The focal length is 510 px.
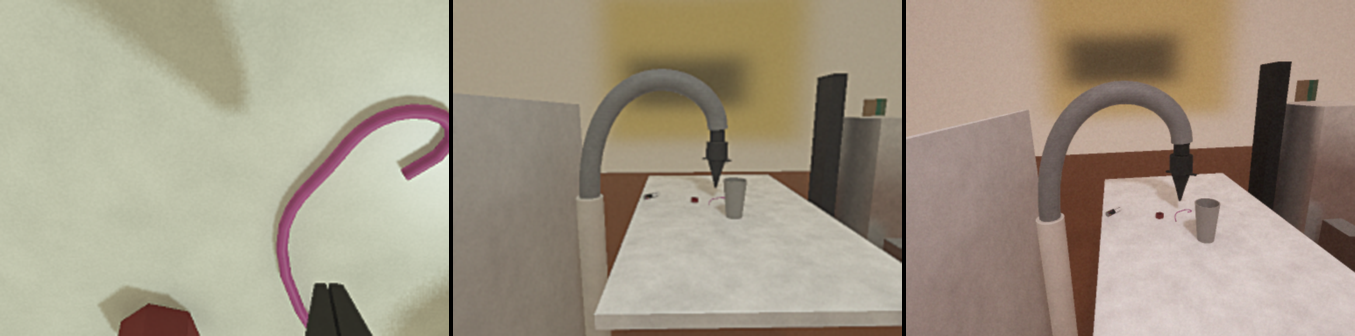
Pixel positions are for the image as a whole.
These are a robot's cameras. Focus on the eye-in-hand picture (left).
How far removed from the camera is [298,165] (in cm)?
14.1

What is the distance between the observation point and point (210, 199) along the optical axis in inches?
5.90

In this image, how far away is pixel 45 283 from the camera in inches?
6.85

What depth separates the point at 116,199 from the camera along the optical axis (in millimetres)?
151
